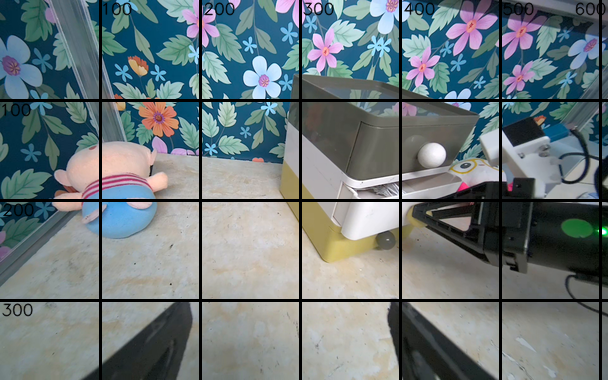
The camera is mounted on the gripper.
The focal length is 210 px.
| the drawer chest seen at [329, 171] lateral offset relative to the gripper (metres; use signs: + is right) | 0.048 |
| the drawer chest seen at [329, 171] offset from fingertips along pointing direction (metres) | 0.207 |
